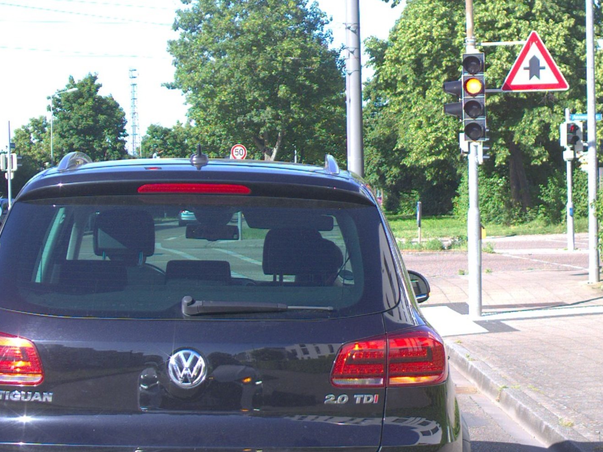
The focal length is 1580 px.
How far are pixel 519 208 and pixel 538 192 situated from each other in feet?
8.19

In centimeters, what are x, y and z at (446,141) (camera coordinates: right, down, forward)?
(451, -259, 4894)

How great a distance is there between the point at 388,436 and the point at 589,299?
17.4 m

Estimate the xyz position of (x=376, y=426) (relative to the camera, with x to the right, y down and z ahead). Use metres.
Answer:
(0.23, 0.60, 4.77)

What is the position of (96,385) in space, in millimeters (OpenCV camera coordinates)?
(-608, 470, 4680)

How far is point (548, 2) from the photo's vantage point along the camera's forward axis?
5037 cm

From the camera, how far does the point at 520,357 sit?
14348 millimetres

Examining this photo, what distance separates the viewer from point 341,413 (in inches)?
186

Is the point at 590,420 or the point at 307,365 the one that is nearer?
the point at 307,365

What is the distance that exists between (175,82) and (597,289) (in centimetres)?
4852

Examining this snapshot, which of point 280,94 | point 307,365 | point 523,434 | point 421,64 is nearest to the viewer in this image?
point 307,365

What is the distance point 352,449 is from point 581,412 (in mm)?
6206

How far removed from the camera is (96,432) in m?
4.67

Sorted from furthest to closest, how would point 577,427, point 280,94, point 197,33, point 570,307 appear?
point 197,33 → point 280,94 → point 570,307 → point 577,427

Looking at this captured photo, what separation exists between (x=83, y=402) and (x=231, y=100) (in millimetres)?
62610

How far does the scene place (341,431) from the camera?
4732mm

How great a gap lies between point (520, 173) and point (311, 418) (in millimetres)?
54882

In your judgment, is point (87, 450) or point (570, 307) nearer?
point (87, 450)

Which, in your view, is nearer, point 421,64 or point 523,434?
point 523,434

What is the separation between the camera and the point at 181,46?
70.1 m

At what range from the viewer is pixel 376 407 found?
4766 mm

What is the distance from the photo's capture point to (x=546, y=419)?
10.5m

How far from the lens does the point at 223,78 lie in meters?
67.6
